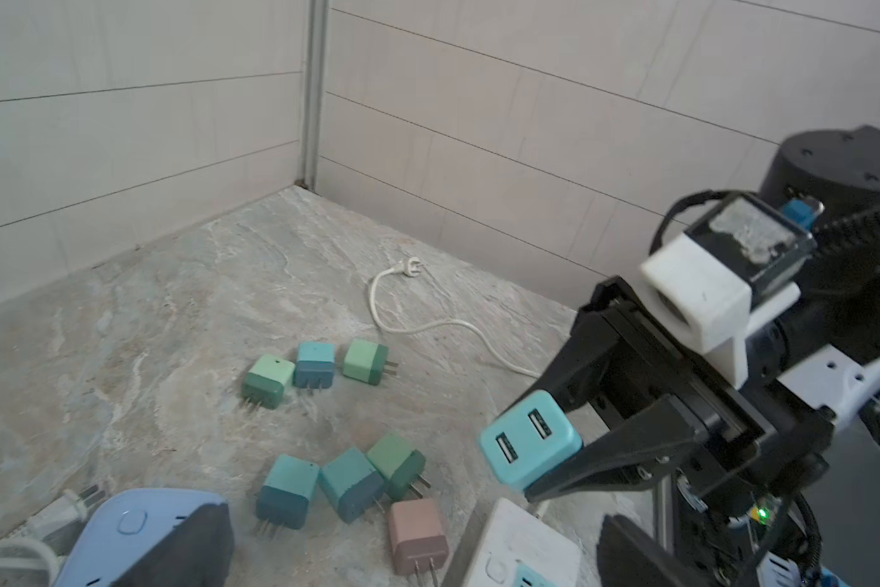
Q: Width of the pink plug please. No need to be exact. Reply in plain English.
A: Close to 5 cm.
